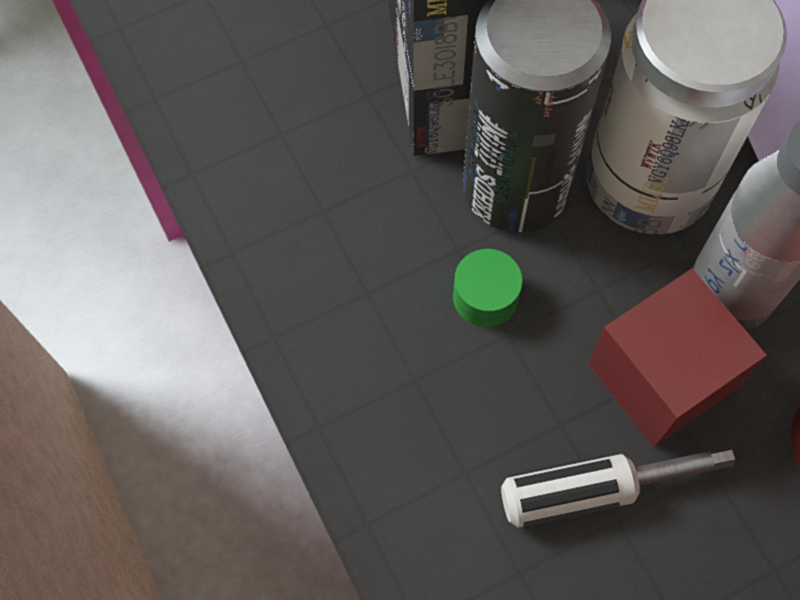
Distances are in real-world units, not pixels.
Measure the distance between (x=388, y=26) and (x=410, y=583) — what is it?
292 mm

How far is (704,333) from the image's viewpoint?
0.475 m

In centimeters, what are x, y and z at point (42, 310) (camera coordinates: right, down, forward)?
(-45.2, 1.3, 140.4)

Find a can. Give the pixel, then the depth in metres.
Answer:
[531,107], 0.438 metres

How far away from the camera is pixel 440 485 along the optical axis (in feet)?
1.643

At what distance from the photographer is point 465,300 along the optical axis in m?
0.511

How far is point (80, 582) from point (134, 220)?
2.125ft

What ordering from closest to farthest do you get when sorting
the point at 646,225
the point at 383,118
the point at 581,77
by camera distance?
the point at 581,77, the point at 646,225, the point at 383,118

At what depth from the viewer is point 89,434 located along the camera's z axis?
1.315 m

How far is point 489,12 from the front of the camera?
1.429 ft

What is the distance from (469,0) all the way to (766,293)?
17.9cm

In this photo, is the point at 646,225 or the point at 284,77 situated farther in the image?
the point at 284,77

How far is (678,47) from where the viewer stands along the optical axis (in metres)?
0.434

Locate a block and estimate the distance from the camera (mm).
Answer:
(674, 357), 471 mm

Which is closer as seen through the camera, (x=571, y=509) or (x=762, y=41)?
(x=762, y=41)

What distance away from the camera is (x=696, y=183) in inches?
19.43

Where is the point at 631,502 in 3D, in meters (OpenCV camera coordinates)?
(0.101, 0.088, 0.484)

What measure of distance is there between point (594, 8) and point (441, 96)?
10.0cm

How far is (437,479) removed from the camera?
0.502m
